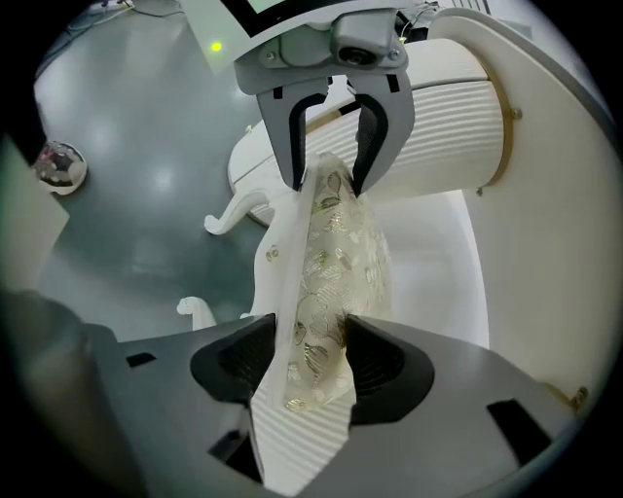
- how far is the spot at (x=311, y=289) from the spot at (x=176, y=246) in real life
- 0.424 m
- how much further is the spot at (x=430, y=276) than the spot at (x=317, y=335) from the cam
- 0.365 m
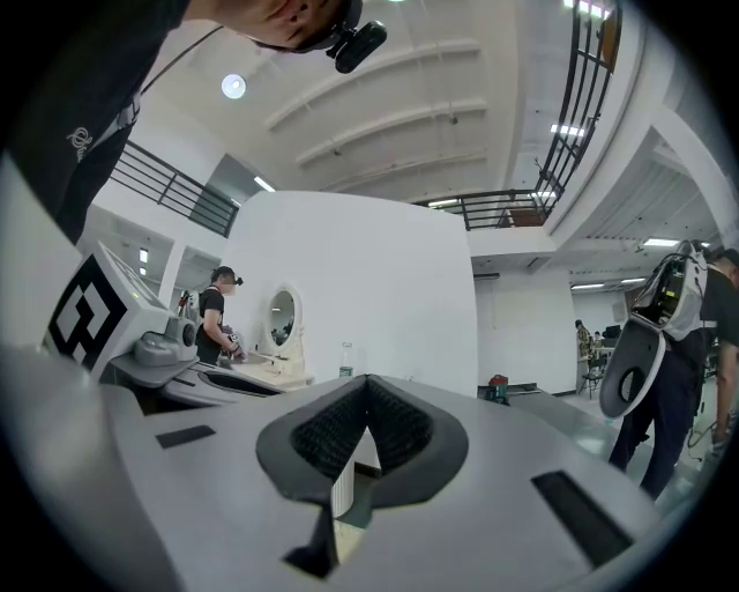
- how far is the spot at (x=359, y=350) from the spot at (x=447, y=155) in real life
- 5.643 m
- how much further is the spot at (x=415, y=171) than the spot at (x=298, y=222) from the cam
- 2.673 m
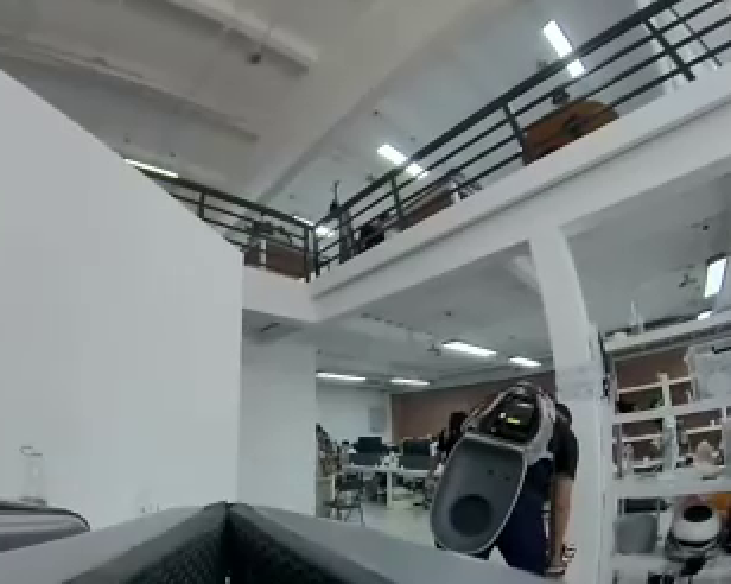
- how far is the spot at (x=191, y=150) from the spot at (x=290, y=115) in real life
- 1.937 m
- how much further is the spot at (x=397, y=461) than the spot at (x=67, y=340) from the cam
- 4.890 m
